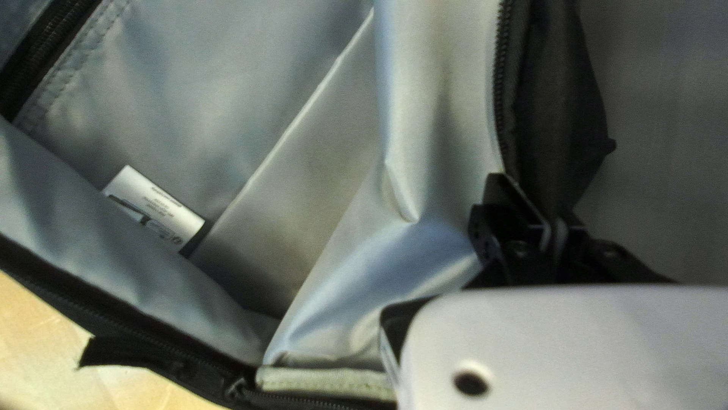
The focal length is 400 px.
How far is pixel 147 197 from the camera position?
214mm

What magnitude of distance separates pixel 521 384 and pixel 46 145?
221 mm

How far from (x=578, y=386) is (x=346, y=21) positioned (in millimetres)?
210

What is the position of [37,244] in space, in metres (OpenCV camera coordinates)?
(-0.127, 0.018, 0.159)

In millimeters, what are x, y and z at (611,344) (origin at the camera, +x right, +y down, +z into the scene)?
(46, 26, 72)

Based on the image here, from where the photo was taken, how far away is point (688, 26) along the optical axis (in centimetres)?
39.0

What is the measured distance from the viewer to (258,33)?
211 mm

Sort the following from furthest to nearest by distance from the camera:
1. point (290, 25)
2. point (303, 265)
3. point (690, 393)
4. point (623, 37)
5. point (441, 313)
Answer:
point (623, 37) → point (303, 265) → point (290, 25) → point (441, 313) → point (690, 393)

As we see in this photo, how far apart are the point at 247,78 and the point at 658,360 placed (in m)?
0.206

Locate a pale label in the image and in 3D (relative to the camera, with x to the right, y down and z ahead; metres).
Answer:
(155, 209), at (-0.110, 0.006, 0.218)

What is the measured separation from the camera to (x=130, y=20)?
7.48 inches

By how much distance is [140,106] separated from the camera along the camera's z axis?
20.0 cm

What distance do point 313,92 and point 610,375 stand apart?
19.8 cm

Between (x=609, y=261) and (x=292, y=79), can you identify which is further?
(x=292, y=79)

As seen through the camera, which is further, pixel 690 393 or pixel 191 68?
pixel 191 68

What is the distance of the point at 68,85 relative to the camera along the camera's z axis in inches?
7.29

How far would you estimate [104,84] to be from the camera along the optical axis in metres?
0.192

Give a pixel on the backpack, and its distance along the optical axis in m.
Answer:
(447, 100), 0.149 m

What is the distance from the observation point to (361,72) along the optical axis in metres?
0.232
